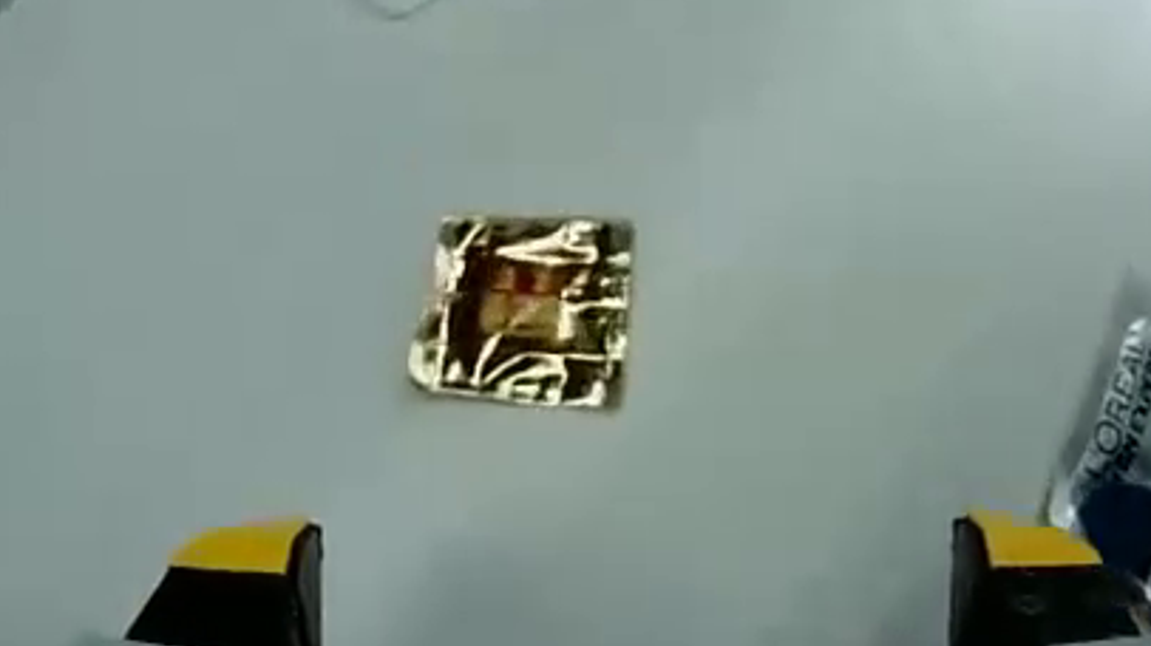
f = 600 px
Operator: I'd like to know the width of the gold foil sachet. I need it in m. Answer in JSON.
Robot: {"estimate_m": 0.061}
